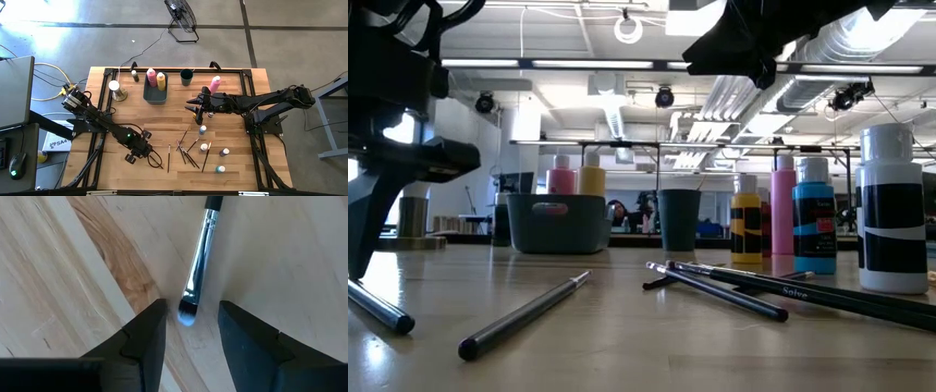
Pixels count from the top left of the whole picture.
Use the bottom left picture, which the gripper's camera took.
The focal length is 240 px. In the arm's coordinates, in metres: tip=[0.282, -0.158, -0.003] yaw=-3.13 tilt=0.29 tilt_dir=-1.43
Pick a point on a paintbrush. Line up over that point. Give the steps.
Paintbrush: at (202, 250)
Spot straight below the gripper: (195, 315)
Gap right in the image ≈ 0.002 m
Gap up in the image ≈ 0.030 m
Image right, in the arm's axes = (cos(yaw), sin(yaw)) = (cos(-3.13), sin(-3.13)) = (-1.000, -0.012)
Image up, in the arm's axes = (-sin(yaw), cos(yaw)) = (0.012, -1.000)
Move = gap right × image right + gap up × image up = 0.002 × (-1.000, -0.012) + 0.030 × (0.012, -1.000) = (-0.002, -0.030) m
Target = tip + move = (0.282, -0.158) + (-0.002, -0.030) = (0.280, -0.188) m
Length of the move = √((-0.002)² + (-0.030)²) = 0.030 m
Already lined up (within 0.02 m)? 0.030 ≥ 0.02, so no
